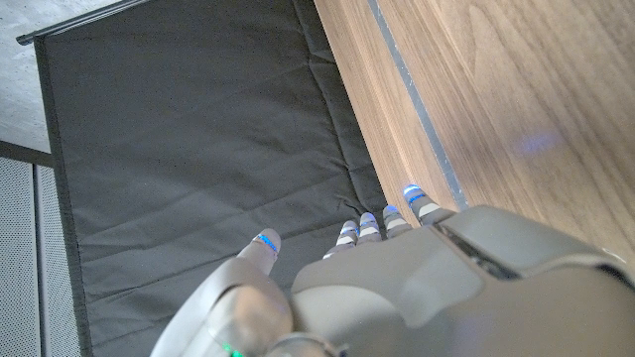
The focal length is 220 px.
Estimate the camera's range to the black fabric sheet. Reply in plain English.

It's roughly 60.0 cm from the lens.

